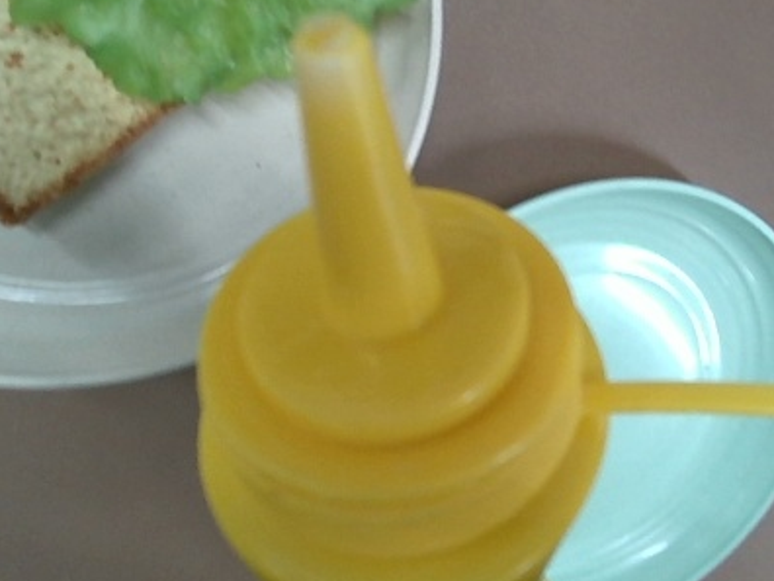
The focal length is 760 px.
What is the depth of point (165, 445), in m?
0.26
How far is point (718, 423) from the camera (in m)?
0.33
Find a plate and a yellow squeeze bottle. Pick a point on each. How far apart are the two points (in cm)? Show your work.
Plate: pixel (688, 290), depth ≈ 29.6 cm
Yellow squeeze bottle: pixel (403, 443), depth ≈ 8.1 cm
Gap across the image ≈ 8.5 cm
Depth gap = 29.6 - 8.1 = 21.5 cm
Total distance = √(gap across the image² + depth gap²) = √(8.5² + 21.5²) = 23.1 cm
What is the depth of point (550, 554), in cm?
9.4
